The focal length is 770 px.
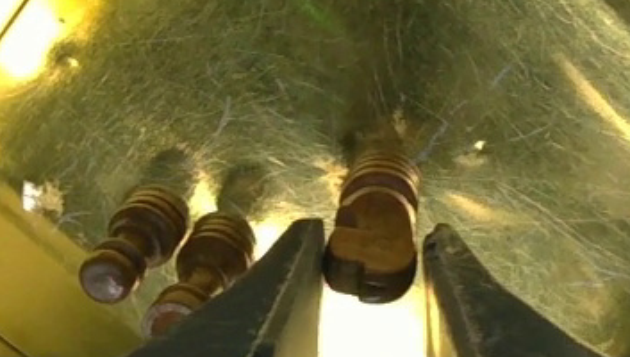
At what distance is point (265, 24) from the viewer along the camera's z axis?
0.161m

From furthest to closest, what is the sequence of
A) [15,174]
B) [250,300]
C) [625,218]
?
[15,174], [625,218], [250,300]

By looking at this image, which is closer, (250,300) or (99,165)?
(250,300)

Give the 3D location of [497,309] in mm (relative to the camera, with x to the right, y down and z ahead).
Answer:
(23, 17, 97)

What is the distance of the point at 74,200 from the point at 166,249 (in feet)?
0.092

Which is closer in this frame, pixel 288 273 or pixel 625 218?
pixel 288 273

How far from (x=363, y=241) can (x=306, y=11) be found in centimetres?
5.0

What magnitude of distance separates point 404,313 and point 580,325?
41mm

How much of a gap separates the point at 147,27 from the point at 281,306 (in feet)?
0.285

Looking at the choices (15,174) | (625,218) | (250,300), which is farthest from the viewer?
(15,174)

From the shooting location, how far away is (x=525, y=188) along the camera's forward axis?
0.164 meters

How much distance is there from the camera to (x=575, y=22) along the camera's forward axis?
0.487 feet

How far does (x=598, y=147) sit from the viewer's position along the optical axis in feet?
0.517

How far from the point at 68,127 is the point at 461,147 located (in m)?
0.088

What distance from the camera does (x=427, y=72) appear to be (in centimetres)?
15.8

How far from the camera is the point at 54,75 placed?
0.175 meters

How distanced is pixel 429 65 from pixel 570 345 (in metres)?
0.084

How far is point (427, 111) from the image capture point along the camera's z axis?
16.2cm

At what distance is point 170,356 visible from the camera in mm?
86

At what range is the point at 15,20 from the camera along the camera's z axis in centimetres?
17.2

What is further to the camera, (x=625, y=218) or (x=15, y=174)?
(x=15, y=174)

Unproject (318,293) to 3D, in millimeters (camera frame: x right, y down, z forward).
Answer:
(1, 20, 139)

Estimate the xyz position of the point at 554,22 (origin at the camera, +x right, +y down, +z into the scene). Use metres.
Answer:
(0.048, -0.031, 0.149)
